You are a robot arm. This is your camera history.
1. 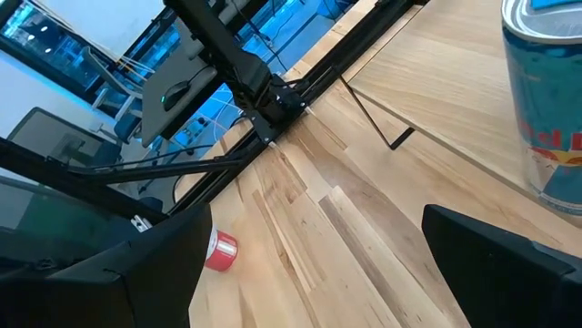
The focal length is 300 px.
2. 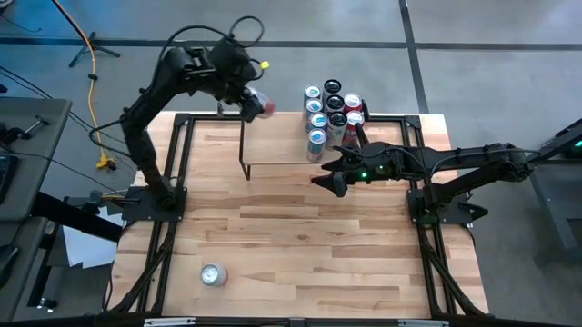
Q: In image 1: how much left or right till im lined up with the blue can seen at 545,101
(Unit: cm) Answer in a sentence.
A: Lining my fingers up with the blue can seen at 545,101 takes a sideways move of 8.4 cm right.
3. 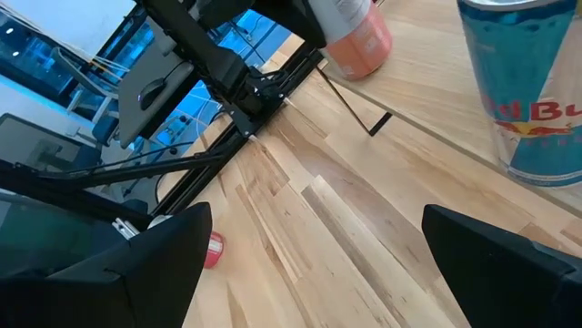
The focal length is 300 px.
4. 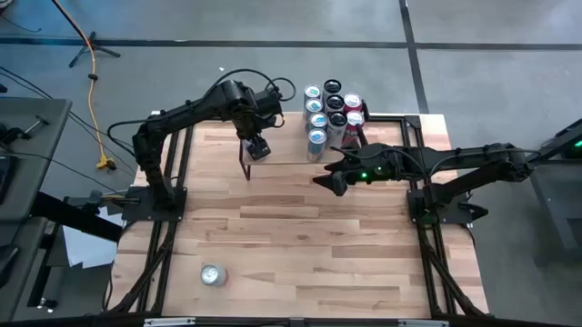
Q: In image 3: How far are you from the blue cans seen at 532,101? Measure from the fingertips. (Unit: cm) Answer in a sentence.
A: The blue cans seen at 532,101 are located 9.4 cm from the end effector's fingertips.
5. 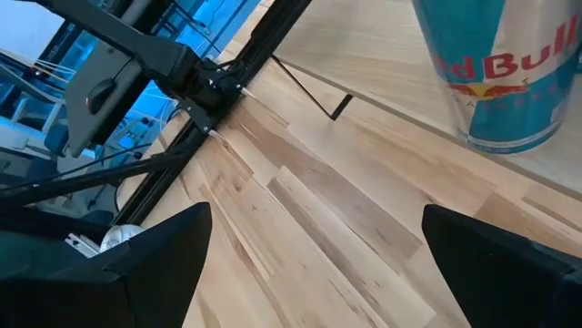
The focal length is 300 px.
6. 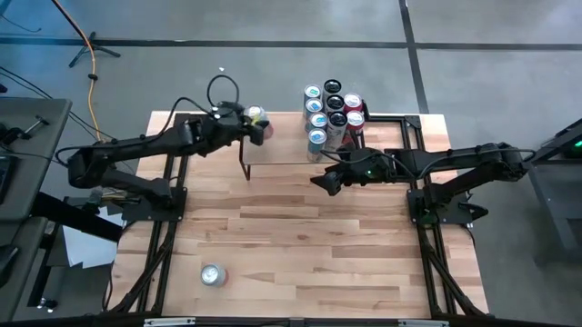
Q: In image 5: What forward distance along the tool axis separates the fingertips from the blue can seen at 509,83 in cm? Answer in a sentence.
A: Depth-wise, along the approach, the blue can seen at 509,83 lies in front of the fingers by 1.9 cm.
